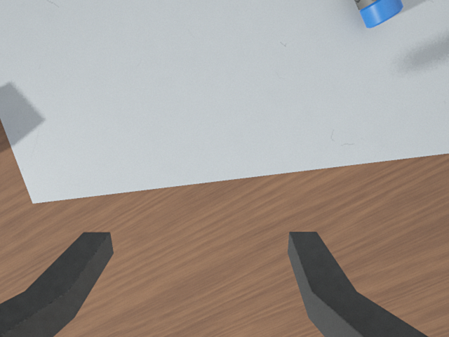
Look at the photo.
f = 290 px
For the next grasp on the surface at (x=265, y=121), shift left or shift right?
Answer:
Right
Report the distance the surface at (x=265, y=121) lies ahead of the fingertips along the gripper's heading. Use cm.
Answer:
8.3 centimeters
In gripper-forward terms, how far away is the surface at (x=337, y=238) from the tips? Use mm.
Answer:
86 millimeters
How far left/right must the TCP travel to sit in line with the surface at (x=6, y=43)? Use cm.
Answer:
Left by 11.0 centimeters
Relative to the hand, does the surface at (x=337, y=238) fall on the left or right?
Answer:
Right
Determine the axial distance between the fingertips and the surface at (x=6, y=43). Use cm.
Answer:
8.2 centimeters
